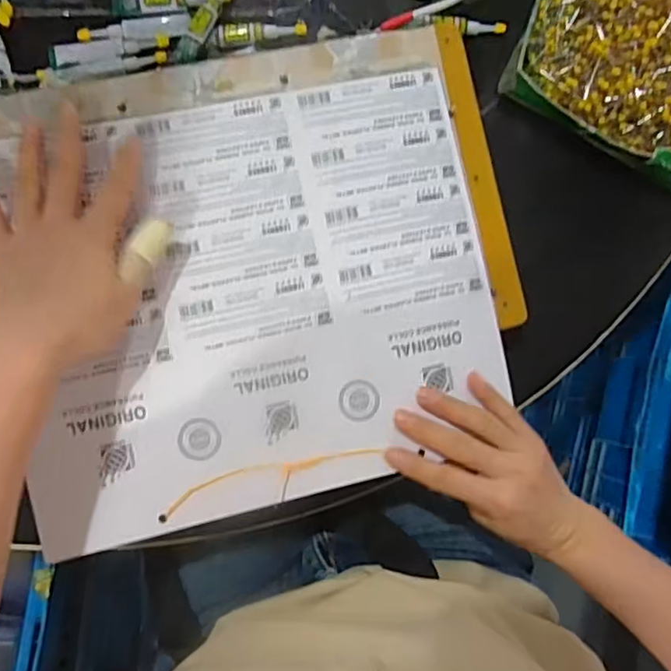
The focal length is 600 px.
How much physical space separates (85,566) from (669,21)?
29.06 inches

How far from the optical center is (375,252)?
0.408m

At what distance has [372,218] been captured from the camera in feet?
1.347

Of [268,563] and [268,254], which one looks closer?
[268,254]

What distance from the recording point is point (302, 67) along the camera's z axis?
416mm

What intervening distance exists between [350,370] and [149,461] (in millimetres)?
145

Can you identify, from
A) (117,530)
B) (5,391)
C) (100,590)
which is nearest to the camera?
(5,391)

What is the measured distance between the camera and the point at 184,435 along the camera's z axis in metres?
0.389

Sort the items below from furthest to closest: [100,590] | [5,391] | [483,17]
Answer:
[100,590]
[483,17]
[5,391]

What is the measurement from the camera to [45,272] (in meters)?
0.344

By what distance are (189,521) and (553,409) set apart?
0.739m

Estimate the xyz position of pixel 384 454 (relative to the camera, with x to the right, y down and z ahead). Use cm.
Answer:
(3.4, 8.2, 39.9)

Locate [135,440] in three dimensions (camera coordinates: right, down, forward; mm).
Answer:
(-130, 69, 386)

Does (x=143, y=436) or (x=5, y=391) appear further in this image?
(x=143, y=436)

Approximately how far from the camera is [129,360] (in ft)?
1.278

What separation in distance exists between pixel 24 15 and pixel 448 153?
306 mm

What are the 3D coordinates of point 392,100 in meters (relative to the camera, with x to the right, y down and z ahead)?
(0.040, -0.161, 0.420)

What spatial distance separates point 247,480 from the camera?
39.2 cm

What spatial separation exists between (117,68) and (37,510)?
30.3cm

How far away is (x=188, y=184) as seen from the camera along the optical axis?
40.2cm

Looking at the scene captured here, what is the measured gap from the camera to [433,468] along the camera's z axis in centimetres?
38.5

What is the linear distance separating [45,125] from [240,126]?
119 mm
